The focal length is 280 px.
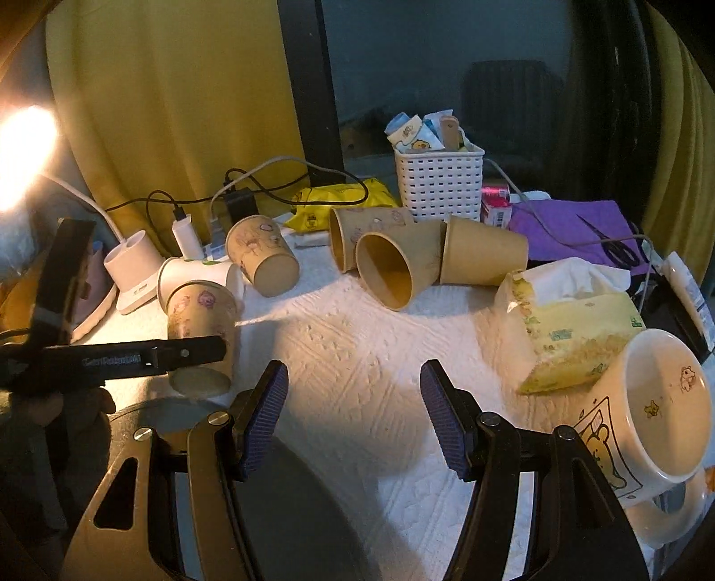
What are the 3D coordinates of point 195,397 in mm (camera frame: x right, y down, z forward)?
(-134, 89, 194)

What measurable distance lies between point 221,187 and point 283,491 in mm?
354

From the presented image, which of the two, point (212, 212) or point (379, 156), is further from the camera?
point (379, 156)

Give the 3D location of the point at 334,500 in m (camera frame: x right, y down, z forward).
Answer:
(-0.011, 0.126, 0.132)

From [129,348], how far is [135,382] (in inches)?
5.79

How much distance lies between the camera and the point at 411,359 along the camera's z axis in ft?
0.689

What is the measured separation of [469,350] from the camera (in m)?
0.206

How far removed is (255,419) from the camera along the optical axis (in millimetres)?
77

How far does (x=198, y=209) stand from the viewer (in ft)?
1.073

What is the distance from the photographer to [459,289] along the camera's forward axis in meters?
0.261

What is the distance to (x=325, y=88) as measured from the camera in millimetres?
315

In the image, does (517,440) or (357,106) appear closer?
(517,440)

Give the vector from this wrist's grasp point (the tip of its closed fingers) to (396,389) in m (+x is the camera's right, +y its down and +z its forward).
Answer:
(0.030, 0.034, 0.062)

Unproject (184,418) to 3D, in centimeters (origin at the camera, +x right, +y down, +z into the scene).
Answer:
(-14.1, 10.4, 18.1)

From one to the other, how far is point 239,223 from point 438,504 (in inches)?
13.16

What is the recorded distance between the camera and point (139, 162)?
0.272 m

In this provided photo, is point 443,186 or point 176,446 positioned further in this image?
point 443,186

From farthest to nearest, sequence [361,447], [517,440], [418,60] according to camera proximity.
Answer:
[418,60] > [361,447] > [517,440]

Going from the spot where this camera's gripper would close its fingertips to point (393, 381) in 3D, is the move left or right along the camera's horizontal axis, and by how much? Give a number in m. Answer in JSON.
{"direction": "right", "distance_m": 0.029}

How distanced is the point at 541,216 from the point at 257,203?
0.363 meters

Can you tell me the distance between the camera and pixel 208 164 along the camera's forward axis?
29.9 cm

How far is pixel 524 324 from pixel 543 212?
21.6 centimetres

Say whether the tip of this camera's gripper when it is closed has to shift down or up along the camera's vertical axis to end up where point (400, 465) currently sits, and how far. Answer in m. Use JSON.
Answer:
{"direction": "down", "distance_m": 0.072}

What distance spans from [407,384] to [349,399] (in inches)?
1.74

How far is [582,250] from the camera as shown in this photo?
0.762 feet

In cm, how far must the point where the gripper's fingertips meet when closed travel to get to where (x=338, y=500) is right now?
9.0

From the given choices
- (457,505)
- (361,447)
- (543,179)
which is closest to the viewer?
(457,505)
